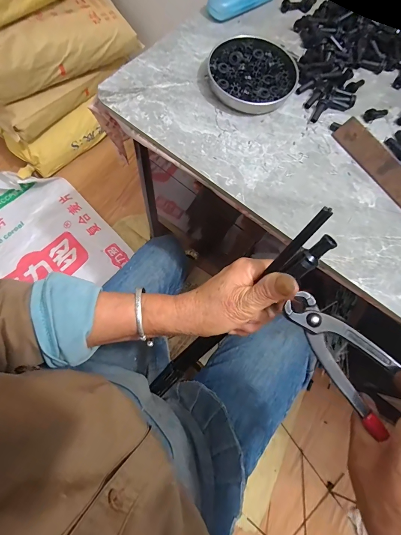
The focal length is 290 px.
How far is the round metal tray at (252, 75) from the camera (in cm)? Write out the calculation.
Edges: (207, 73), (298, 73)
Physical span ≈ 14.6 cm
Span in pixels = 298 - 207 = 91 px
Distance from the camera = focal length * physical span / span in pixels = 290 * 14.6 / 91 = 46.5 cm
